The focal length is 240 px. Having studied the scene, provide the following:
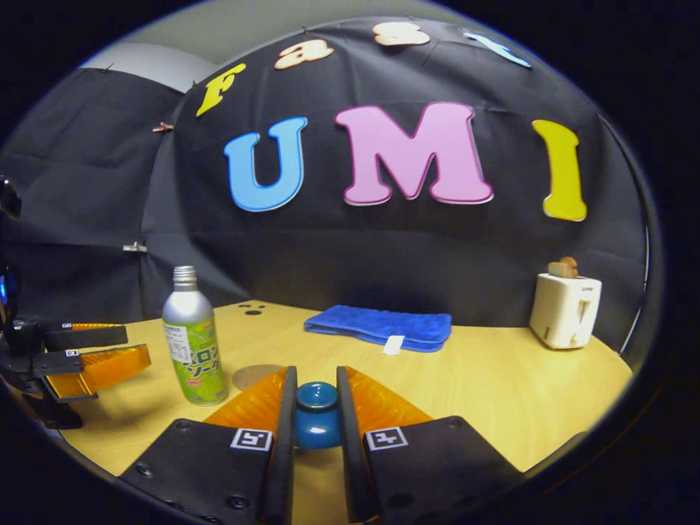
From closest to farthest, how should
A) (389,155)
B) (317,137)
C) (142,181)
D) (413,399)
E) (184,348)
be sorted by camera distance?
1. (184,348)
2. (413,399)
3. (389,155)
4. (317,137)
5. (142,181)

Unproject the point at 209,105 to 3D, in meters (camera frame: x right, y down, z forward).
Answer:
(-0.717, -1.007, 0.826)

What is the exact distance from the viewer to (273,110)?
0.676 meters

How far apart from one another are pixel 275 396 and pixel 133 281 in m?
1.208

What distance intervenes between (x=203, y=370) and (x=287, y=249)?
0.589 meters

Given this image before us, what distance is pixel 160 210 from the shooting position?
0.875m

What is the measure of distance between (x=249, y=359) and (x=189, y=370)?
0.204 m

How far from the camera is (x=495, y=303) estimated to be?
51.6 centimetres

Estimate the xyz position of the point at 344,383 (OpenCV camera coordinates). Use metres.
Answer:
(-0.001, 0.076, 0.115)

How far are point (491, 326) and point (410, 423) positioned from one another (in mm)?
594

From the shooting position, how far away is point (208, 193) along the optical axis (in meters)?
0.875

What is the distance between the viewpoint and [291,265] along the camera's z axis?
76.1 cm

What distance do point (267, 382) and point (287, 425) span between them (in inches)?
1.89

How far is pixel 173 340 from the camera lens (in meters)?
0.183

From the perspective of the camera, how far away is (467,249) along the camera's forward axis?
1.732 feet

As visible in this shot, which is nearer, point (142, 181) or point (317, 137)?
point (317, 137)

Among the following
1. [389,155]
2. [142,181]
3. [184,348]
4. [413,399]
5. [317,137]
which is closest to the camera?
[184,348]

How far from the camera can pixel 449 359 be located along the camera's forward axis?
38.5 cm

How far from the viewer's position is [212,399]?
0.671ft

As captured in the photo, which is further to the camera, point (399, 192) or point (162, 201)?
point (162, 201)

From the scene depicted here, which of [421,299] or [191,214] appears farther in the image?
[191,214]

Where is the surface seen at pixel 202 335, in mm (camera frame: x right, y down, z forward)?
(-153, 88, 200)

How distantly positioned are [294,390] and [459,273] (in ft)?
1.779
